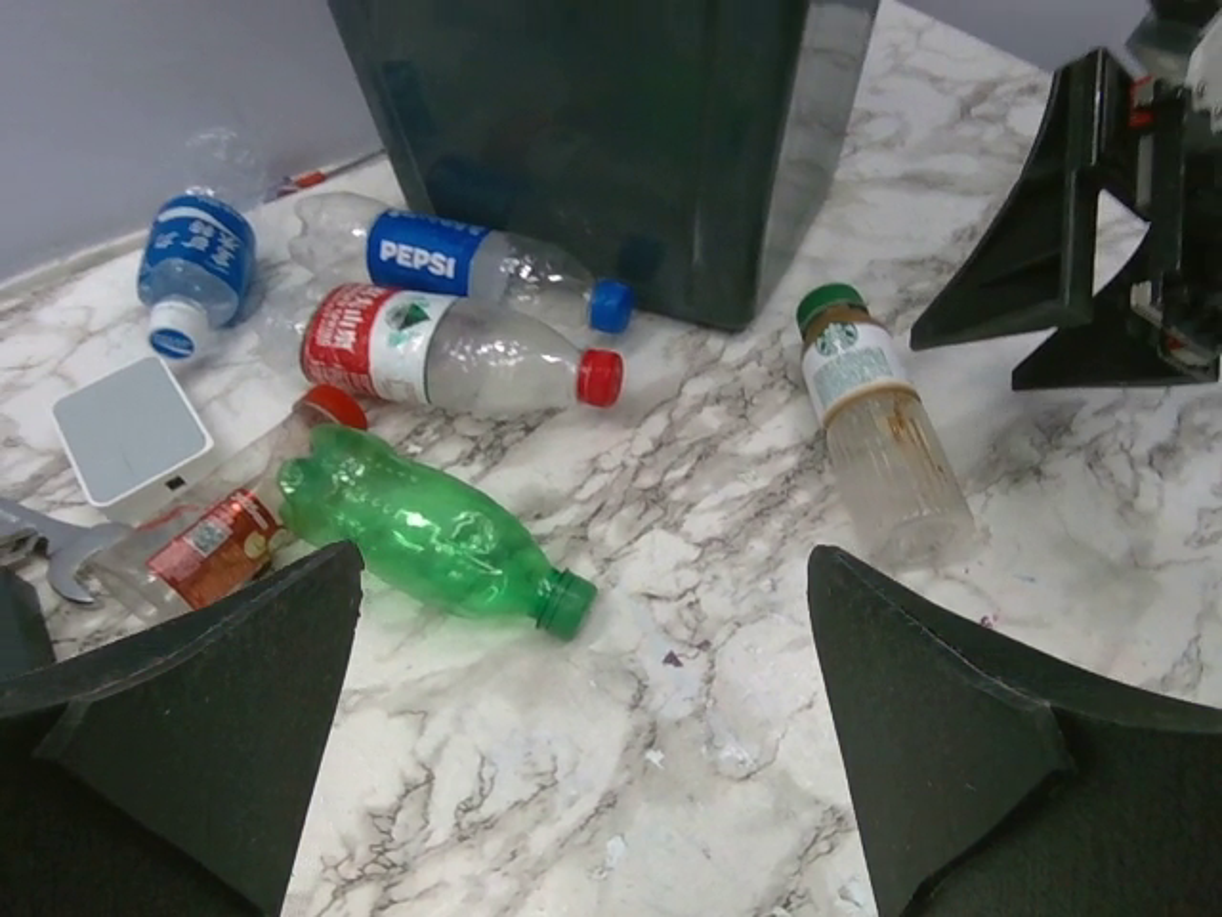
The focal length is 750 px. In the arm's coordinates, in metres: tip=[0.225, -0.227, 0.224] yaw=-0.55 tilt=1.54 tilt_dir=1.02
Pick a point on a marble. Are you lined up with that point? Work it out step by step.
Marble: at (646, 765)
Spot straight below the gripper: (625, 821)
Gap right in the image ≈ 0.009 m
Gap up in the image ≈ 0.023 m
Image right, in the arm's axes = (cos(yaw), sin(yaw)) = (cos(-0.55), sin(-0.55)) = (0.853, -0.523)
Image up, in the arm's axes = (-sin(yaw), cos(yaw)) = (0.523, 0.853)
Move = gap right * image right + gap up * image up = 0.009 * (0.853, -0.523) + 0.023 * (0.523, 0.853) = (0.020, 0.015) m
New position = tip + move = (0.225, -0.227) + (0.020, 0.015) = (0.245, -0.212) m
Distance to move = sqrt(0.020^2 + 0.015^2) = 0.025 m
Lined up (within 0.02 m)? 0.025 >= 0.02, so no
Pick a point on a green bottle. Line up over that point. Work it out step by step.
Green bottle: at (434, 535)
Spot straight below the gripper: (625, 821)
Gap right in the image ≈ -0.084 m
Gap up in the image ≈ 0.110 m
Image right, in the arm's axes = (cos(yaw), sin(yaw)) = (cos(-0.55), sin(-0.55)) = (0.853, -0.523)
Image up, in the arm's axes = (-sin(yaw), cos(yaw)) = (0.523, 0.853)
Move = gap right * image right + gap up * image up = -0.084 * (0.853, -0.523) + 0.110 * (0.523, 0.853) = (-0.014, 0.138) m
New position = tip + move = (0.225, -0.227) + (-0.014, 0.138) = (0.211, -0.089) m
Distance to move = sqrt((-0.014)^2 + 0.138^2) = 0.139 m
Lined up before moving (within 0.02 m)? 0.139 >= 0.02, so no
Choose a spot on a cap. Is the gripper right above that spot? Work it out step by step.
Cap: at (600, 373)
Spot straight below the gripper: (625, 821)
Gap right in the image ≈ -0.009 m
Gap up in the image ≈ 0.216 m
Image right, in the arm's axes = (cos(yaw), sin(yaw)) = (cos(-0.55), sin(-0.55)) = (0.853, -0.523)
Image up, in the arm's axes = (-sin(yaw), cos(yaw)) = (0.523, 0.853)
Move = gap right * image right + gap up * image up = -0.009 * (0.853, -0.523) + 0.216 * (0.523, 0.853) = (0.105, 0.189) m
New position = tip + move = (0.225, -0.227) + (0.105, 0.189) = (0.330, -0.038) m
Distance to move = sqrt(0.105^2 + 0.189^2) = 0.216 m
Lined up (within 0.02 m)? 0.216 >= 0.02, so no
